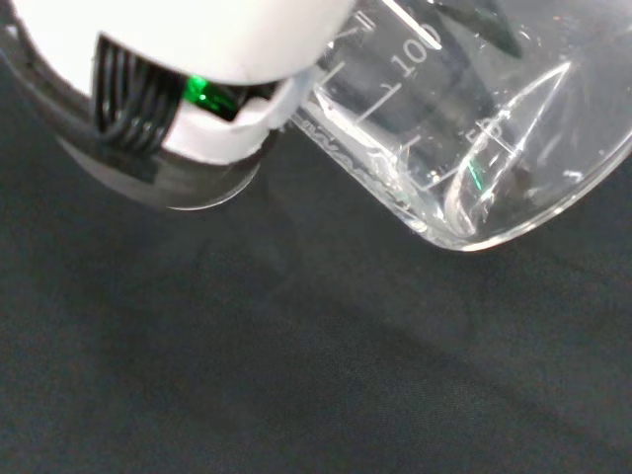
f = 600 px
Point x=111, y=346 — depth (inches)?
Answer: Around 8.9 inches.
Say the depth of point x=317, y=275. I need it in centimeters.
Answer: Around 24.5 centimeters.
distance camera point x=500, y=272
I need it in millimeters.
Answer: Around 253 millimeters.
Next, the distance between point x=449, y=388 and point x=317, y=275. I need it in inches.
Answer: Around 2.7 inches.
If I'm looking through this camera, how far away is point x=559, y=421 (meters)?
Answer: Around 0.231 meters.
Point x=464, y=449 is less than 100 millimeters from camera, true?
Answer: No.
